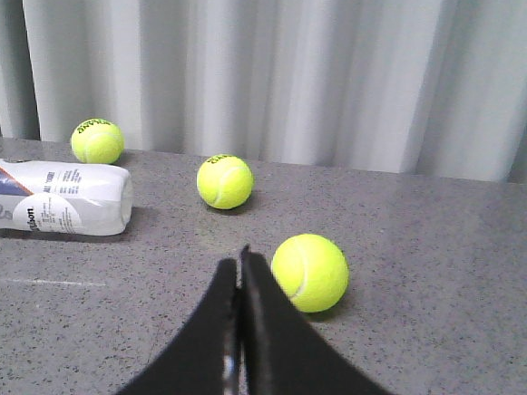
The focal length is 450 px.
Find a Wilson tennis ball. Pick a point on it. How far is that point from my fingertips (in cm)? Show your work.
Where the fingertips would meet: at (245, 289), depth ≈ 11.7 cm
Wilson tennis ball: at (310, 270), depth ≈ 36.8 cm
Forward = object depth - fingertip depth = 36.8 - 11.7 = 25.1 cm
Right of the fingertips ≈ 6.0 cm
Down from the fingertips ≈ 5.3 cm
Distance = √(forward² + right² + down²) = √(25.1² + 6.0² + 5.3²) = 26.3 cm
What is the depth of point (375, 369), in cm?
34.8
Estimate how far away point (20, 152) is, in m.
0.664
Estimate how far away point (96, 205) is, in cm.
43.0
